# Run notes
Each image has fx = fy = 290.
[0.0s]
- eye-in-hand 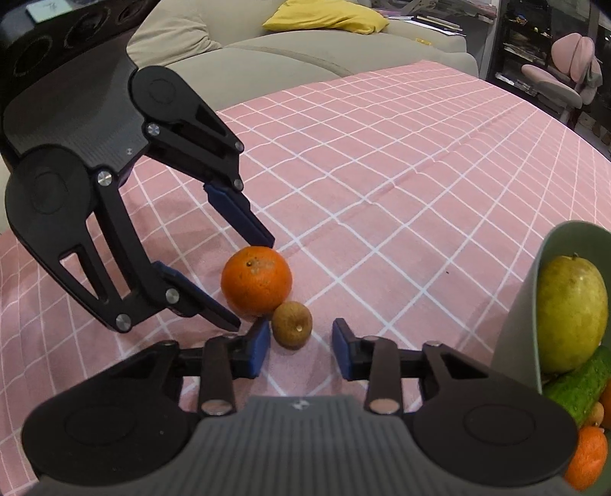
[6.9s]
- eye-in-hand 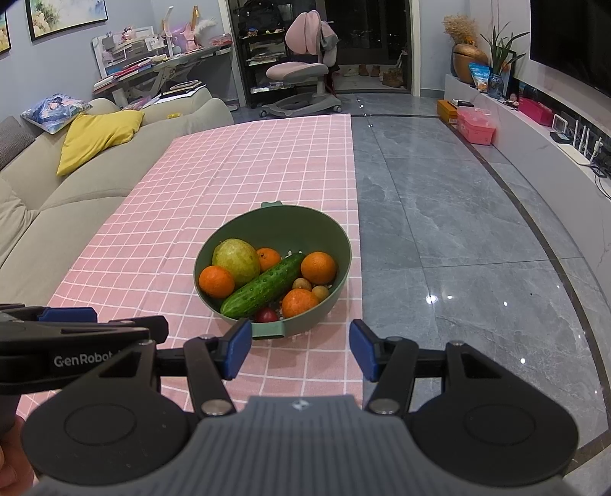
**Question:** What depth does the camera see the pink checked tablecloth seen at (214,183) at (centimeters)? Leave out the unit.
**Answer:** 65.3

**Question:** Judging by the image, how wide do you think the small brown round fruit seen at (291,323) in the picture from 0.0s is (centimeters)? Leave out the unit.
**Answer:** 2.5

